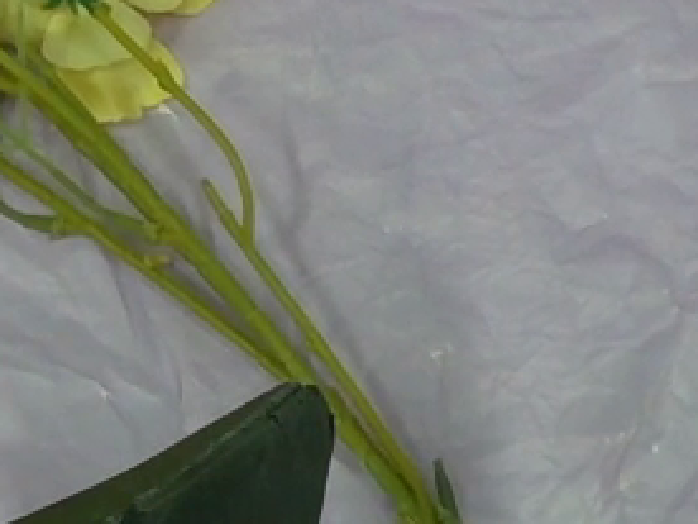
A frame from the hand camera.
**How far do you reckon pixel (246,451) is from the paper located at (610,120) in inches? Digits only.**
6.7

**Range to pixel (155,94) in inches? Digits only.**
10.4

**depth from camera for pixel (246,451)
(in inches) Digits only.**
5.0

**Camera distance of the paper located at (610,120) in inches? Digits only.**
10.5

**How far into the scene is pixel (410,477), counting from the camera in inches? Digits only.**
9.4

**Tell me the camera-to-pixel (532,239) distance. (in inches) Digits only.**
10.2

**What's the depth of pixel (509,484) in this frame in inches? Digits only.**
9.6

